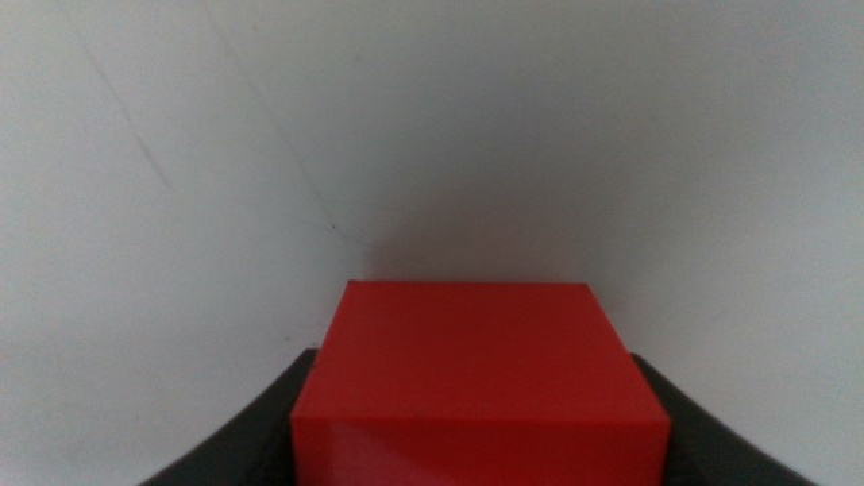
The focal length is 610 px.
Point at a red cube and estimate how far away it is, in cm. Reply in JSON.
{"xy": [475, 389], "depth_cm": 9.1}
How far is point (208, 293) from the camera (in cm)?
13.4
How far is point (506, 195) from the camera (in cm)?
12.7
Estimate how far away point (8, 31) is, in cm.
11.5
